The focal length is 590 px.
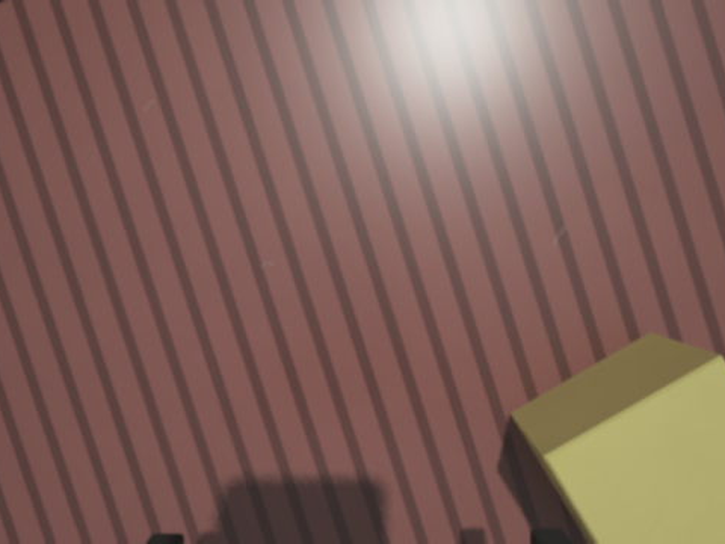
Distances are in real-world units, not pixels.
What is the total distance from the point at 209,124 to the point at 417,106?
0.206 feet

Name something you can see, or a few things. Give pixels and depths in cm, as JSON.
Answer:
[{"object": "block", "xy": [663, 451], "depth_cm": 13.9}]

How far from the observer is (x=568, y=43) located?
174mm

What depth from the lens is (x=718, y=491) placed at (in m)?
0.139

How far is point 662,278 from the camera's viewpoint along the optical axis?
0.175 metres

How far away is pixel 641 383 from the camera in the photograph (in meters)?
0.148

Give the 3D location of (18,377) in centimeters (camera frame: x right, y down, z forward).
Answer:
(-10.8, 3.3, 18.4)

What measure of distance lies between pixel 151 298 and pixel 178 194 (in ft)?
0.109

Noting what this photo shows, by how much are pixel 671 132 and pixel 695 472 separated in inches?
3.73

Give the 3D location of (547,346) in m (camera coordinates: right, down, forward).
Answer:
(0.055, 0.022, 0.178)

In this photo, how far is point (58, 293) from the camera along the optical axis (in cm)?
18.3

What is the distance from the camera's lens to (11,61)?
0.591 feet

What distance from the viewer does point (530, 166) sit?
176mm

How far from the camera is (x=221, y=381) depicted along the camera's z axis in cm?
18.2

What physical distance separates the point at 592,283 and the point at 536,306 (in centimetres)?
1.8
